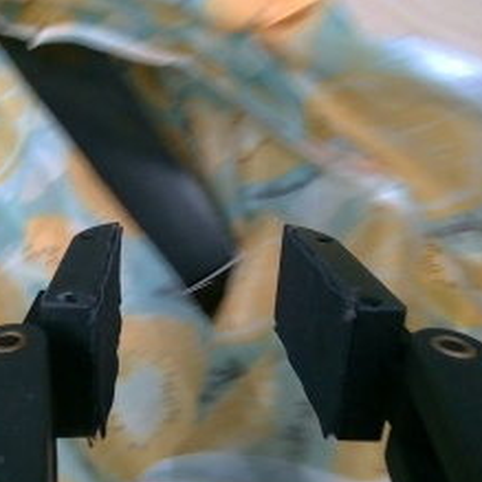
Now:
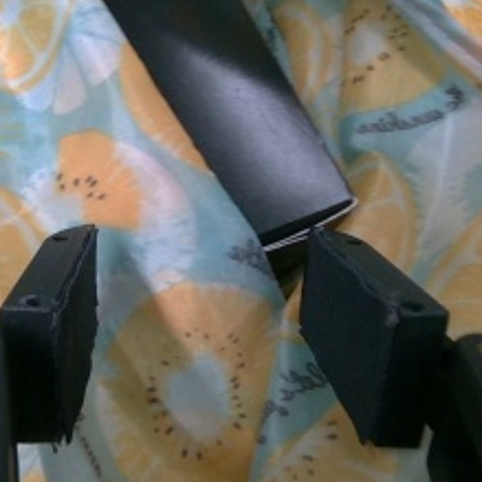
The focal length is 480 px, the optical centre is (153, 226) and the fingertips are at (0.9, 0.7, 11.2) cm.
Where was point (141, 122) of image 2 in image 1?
[89, 204]
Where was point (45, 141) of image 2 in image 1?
[15, 222]
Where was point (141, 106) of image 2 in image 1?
[88, 193]
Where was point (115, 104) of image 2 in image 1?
[68, 193]
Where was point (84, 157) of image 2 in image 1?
[47, 232]
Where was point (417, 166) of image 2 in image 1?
[295, 218]
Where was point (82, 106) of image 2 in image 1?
[42, 196]
